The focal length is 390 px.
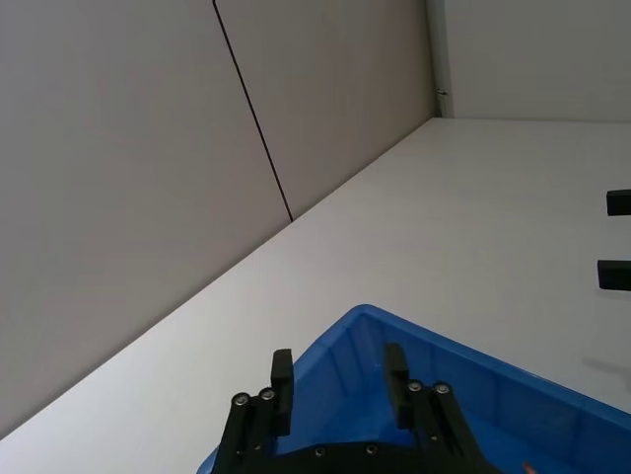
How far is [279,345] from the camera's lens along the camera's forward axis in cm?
39.7

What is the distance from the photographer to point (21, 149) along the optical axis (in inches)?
13.85

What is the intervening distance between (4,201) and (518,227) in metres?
0.54

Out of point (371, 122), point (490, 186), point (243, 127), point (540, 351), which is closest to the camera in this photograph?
point (540, 351)

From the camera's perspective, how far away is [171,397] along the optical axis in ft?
1.22

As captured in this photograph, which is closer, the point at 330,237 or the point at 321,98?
the point at 330,237

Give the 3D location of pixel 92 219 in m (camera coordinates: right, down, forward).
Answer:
(-0.236, -0.012, 0.404)

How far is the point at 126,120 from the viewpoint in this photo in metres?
0.41

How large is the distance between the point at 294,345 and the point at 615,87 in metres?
0.60

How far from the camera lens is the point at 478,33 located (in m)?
0.66

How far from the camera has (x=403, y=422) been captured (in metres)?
0.15

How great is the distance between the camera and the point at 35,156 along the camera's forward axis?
0.36 meters

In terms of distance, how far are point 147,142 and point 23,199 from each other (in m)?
0.13

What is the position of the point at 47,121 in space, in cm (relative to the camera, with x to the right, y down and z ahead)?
(-25.3, -10.3, 36.1)

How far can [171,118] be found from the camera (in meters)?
0.44

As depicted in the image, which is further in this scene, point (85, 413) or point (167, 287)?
point (167, 287)

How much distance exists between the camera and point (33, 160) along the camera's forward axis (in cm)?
35.9

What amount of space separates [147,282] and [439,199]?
0.40 meters

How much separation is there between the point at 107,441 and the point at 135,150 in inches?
11.33

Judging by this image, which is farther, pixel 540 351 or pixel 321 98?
pixel 321 98

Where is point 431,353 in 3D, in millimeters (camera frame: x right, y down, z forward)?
(81, 87, 276)

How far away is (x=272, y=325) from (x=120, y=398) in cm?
16.6

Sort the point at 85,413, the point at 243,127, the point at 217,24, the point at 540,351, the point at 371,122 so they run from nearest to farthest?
the point at 540,351 → the point at 85,413 → the point at 217,24 → the point at 243,127 → the point at 371,122
